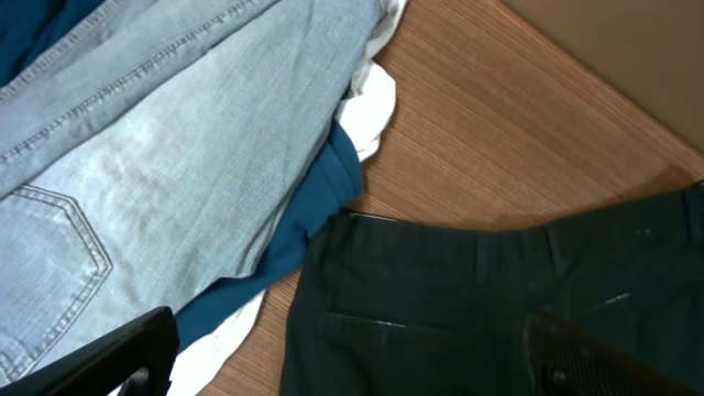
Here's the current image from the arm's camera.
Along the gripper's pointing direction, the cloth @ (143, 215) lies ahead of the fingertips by eighteen centimetres.
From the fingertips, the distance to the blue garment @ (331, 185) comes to twenty-one centimetres.
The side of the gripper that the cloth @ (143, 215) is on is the left.
